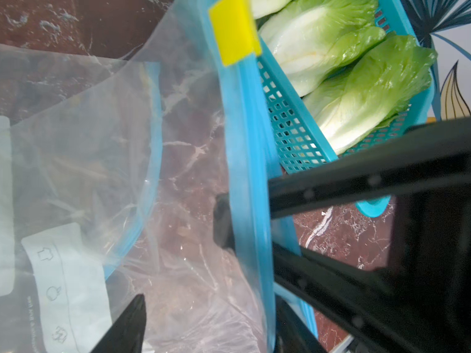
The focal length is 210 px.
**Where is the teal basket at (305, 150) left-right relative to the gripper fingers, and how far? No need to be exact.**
right: 4 inches

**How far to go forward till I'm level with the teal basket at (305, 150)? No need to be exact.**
~6 inches

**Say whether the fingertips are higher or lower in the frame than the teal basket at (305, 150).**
lower

